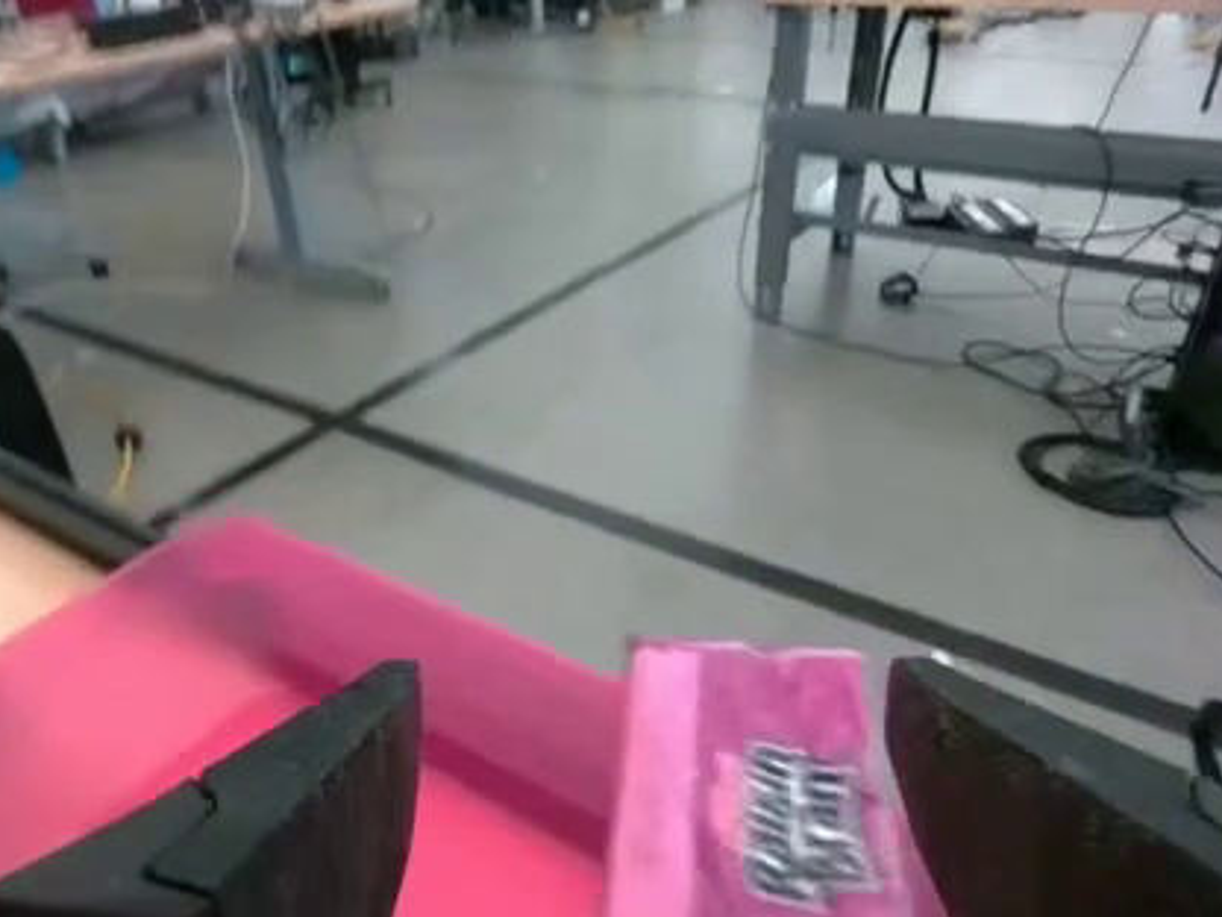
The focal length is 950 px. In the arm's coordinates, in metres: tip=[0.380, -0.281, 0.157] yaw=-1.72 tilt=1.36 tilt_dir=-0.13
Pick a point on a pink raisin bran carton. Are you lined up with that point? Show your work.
Pink raisin bran carton: at (756, 839)
Spot straight below the gripper: (653, 858)
Offset right in the picture ≈ 0.015 m
Offset up in the picture ≈ 0.004 m
Picture right, in the arm's axes = (cos(yaw), sin(yaw)) = (cos(-1.72), sin(-1.72)) = (-0.149, -0.989)
Picture up, in the arm's axes = (-sin(yaw), cos(yaw)) = (0.989, -0.149)
Move = offset right × picture right + offset up × picture up = 0.015 × (-0.149, -0.989) + 0.004 × (0.989, -0.149) = (0.002, -0.015) m
Target = tip + move = (0.380, -0.281) + (0.002, -0.015) = (0.382, -0.296) m
Length of the move = √(0.002² + (-0.015)²) = 0.015 m
Lined up (within 0.02 m)? 0.015 < 0.02, so yes
